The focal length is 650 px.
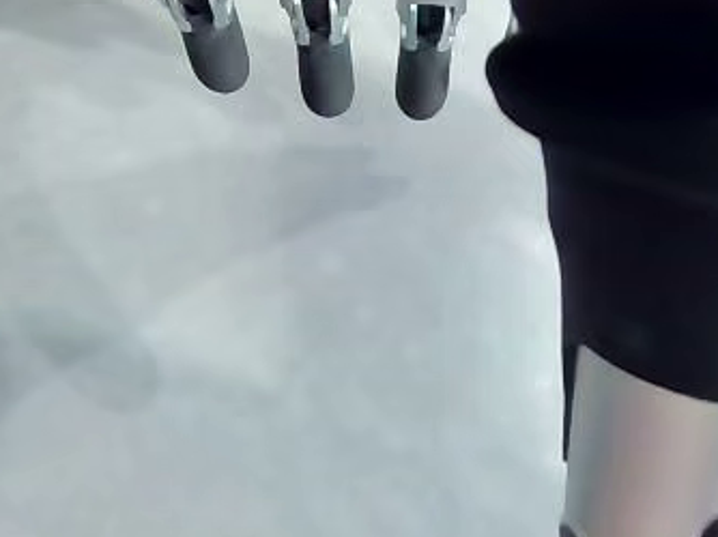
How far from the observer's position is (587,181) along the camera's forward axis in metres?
0.057

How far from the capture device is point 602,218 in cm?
5.7

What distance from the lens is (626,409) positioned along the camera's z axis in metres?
0.065

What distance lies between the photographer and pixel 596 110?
0.167 ft

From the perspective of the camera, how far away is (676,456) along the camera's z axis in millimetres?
63

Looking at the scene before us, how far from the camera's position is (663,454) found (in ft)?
0.209

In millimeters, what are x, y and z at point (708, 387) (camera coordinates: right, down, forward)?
(32, 11, 57)

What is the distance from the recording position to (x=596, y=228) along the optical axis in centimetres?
5.9

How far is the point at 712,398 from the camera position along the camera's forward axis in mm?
58

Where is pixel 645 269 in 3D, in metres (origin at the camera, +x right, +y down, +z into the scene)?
(0.026, 0.000, 0.056)

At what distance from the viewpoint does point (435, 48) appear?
0.475 ft

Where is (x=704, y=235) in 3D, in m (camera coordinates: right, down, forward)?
(0.028, -0.003, 0.050)
